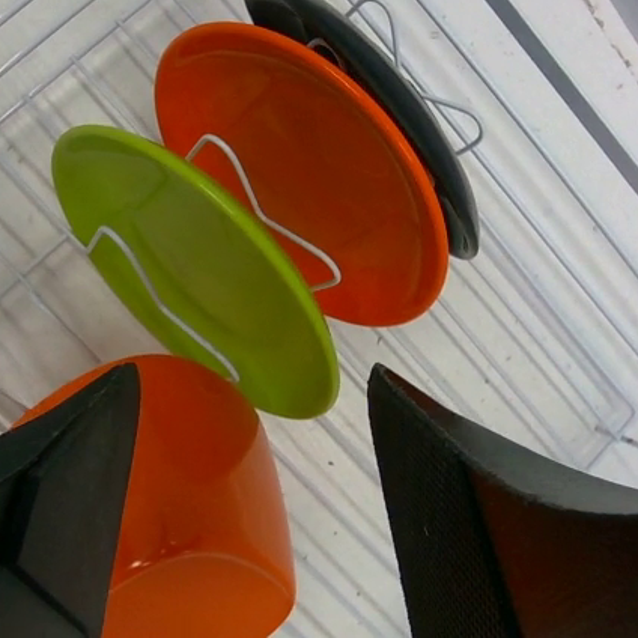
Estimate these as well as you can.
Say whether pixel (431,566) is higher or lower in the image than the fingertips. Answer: lower
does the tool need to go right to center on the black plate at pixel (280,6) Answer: yes
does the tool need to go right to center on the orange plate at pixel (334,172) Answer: yes
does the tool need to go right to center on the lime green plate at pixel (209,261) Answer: no
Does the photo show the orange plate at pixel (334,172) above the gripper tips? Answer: yes
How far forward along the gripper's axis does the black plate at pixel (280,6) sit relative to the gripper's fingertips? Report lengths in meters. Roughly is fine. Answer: roughly 0.13 m
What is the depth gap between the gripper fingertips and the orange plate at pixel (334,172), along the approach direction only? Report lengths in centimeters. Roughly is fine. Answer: roughly 10 cm
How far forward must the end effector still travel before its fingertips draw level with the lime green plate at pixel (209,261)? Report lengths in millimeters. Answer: roughly 62 mm
